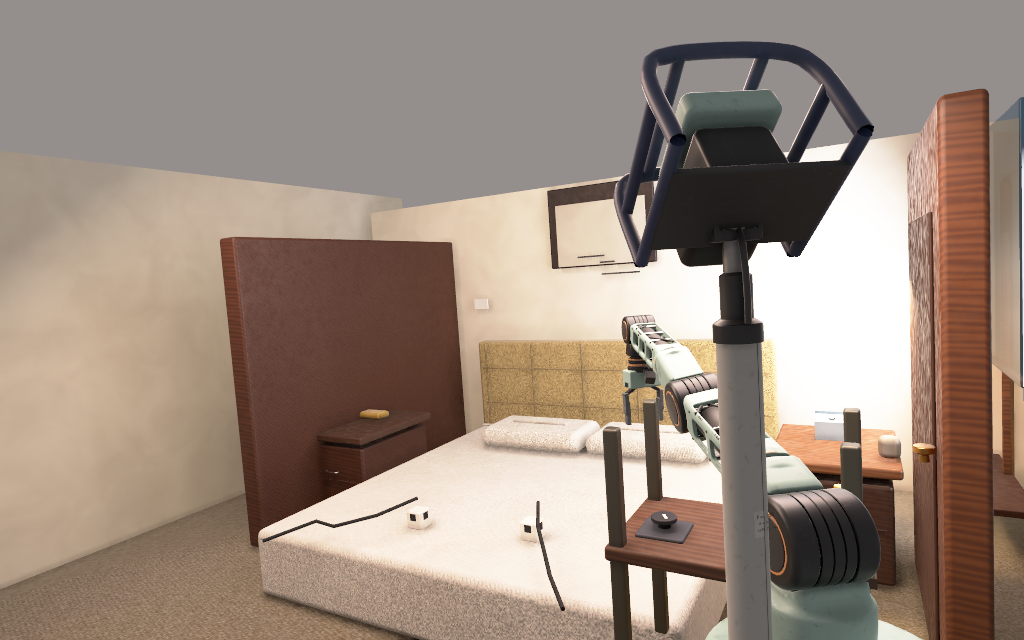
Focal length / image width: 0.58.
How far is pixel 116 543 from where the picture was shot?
3838mm

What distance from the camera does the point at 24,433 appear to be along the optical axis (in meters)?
3.430

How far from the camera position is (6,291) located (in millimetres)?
3372

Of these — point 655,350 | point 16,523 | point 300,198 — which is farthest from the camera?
point 300,198

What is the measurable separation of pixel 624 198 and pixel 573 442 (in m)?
3.253

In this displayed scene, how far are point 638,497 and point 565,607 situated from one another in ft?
3.418

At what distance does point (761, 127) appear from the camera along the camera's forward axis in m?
0.706

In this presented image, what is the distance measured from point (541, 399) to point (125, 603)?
2.862m

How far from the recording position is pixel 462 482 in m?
3.530

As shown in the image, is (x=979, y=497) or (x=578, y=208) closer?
(x=979, y=497)

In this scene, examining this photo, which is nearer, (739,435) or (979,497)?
(739,435)

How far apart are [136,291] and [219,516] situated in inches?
63.83

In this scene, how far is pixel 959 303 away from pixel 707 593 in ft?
4.472

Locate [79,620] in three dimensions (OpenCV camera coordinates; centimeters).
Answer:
(-209.3, 145.4, 293.3)

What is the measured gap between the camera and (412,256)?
4.840 m

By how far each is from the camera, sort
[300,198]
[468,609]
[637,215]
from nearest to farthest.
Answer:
[468,609] → [637,215] → [300,198]

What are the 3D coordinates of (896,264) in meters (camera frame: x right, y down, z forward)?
(2.356, -0.340, 3.714)

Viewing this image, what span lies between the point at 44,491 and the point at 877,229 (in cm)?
520.6

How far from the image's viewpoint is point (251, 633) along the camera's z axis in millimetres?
2720

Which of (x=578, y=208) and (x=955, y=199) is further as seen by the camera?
(x=578, y=208)

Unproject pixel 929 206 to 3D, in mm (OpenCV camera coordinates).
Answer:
(1363, -371, 1979)

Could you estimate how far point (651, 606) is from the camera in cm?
210.9

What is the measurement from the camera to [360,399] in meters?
4.301
